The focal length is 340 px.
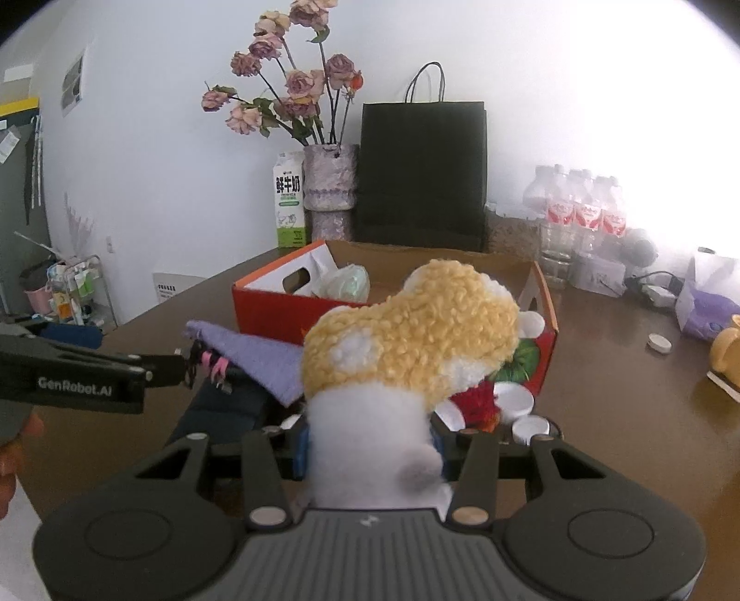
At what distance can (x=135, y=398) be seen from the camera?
118 millimetres

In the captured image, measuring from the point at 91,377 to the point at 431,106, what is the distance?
674 mm

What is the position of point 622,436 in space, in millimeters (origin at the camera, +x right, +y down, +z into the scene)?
(224, 92, 236)

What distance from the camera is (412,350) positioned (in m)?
0.121

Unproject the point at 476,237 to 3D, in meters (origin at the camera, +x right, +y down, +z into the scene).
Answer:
(0.202, -0.183, 0.618)

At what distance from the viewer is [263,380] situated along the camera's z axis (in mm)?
262

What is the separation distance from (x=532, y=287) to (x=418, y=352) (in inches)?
13.94

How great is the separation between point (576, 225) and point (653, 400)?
43.5 cm

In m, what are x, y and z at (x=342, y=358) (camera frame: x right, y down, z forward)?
(-0.010, 0.009, 0.123)

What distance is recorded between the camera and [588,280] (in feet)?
1.790

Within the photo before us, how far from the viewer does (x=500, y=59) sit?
517 millimetres

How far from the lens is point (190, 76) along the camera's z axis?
30.44 inches

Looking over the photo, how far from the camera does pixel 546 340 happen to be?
26.1cm

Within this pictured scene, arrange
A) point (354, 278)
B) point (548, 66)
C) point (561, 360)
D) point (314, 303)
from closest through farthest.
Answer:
point (314, 303)
point (561, 360)
point (354, 278)
point (548, 66)

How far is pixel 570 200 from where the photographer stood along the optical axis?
0.577 m

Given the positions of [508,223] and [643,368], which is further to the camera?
[508,223]

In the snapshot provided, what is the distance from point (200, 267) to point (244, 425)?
1052mm

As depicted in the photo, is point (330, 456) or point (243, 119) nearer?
point (330, 456)

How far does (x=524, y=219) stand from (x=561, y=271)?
120mm

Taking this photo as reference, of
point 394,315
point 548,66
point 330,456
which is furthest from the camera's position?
point 548,66

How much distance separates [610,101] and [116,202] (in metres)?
1.780

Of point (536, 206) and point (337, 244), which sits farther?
point (536, 206)

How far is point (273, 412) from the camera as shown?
26.5 cm
